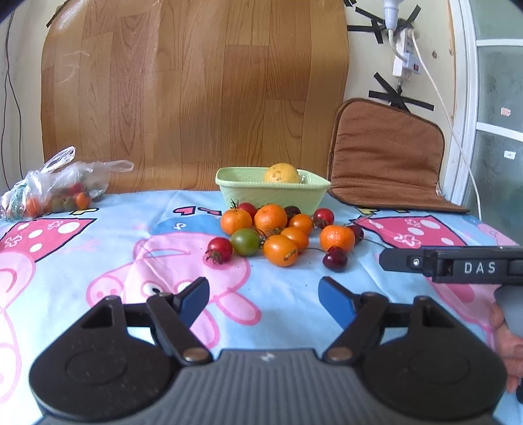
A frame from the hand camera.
Question: Does the part of the brown cushion located at (385, 155) fall inside the left half of the frame?
Answer: No

Question: Suppose scene points in front of the lens get negative z values. Which object's z is the minimum of the two, the yellow lemon or the green tomato located at (244, 239)?
Answer: The yellow lemon

Question: When adding a border on one side to centre the brown cushion located at (385, 155), which side is left without a border, right or left?
Answer: Left

